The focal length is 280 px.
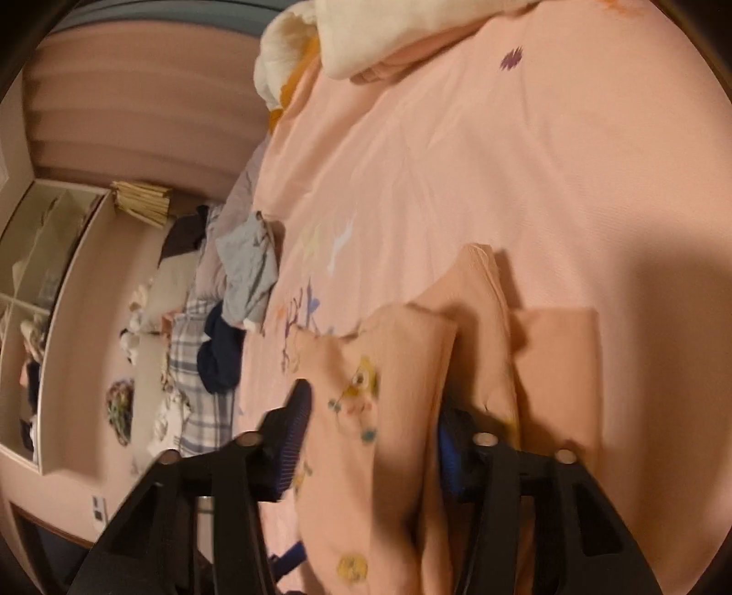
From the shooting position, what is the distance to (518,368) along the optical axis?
96 millimetres

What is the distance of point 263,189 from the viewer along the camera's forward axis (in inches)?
20.19

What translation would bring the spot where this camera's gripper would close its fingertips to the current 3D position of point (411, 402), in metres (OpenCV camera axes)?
(0.015, -0.006, -0.035)

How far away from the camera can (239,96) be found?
84.4 cm

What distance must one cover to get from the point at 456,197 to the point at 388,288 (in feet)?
0.256

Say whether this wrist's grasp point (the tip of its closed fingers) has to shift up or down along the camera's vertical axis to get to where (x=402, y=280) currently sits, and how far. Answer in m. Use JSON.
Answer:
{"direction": "up", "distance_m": 0.058}

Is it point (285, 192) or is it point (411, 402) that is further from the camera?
point (285, 192)

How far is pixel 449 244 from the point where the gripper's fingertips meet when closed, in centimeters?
9.1

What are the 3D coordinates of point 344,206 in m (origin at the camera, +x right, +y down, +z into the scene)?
(-0.024, -0.122, 0.303)

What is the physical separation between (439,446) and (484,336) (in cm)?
4.4

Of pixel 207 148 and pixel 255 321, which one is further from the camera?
pixel 207 148

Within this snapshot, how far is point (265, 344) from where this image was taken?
522 mm

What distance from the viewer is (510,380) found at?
91mm

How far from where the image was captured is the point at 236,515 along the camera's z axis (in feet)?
0.150

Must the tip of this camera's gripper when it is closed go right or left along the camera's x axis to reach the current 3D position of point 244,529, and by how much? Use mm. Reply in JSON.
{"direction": "left", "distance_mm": 26}

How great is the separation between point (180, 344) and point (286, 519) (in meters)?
0.822

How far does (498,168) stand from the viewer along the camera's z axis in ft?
0.409

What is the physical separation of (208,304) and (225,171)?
0.765 meters

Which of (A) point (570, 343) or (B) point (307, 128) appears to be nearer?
(A) point (570, 343)

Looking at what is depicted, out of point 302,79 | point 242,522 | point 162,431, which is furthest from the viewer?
point 162,431

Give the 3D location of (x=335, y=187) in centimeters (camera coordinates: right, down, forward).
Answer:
(-3.9, -16.6, 34.2)

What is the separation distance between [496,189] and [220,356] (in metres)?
0.761

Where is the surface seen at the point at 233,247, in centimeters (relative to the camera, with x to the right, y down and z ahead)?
(-31.9, -16.1, 61.3)

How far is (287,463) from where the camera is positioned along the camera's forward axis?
74 millimetres

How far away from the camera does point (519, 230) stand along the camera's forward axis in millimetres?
112

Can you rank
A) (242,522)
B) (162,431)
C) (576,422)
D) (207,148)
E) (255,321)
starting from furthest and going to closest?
(207,148), (162,431), (255,321), (576,422), (242,522)

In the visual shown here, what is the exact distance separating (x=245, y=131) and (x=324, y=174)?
3.293 feet
